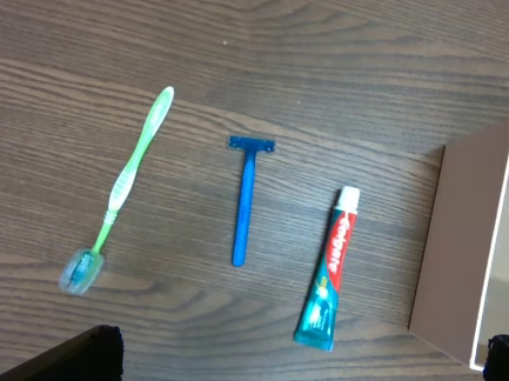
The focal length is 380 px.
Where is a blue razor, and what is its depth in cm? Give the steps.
Position in the image: (252, 145)
Opposite edges: (236, 266), (252, 138)
Span in the image = √((252 − 236)² + (266 − 138)²) = 129 px
True span ≈ 11.3 cm
Distance from the camera = focal length × true span / span in the image = 380 × 11.3 / 129 = 33.3 cm
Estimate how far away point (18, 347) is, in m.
0.31
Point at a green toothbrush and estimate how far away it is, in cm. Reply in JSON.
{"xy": [82, 269], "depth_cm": 30.0}
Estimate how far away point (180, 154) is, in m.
0.34
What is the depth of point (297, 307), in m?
0.34
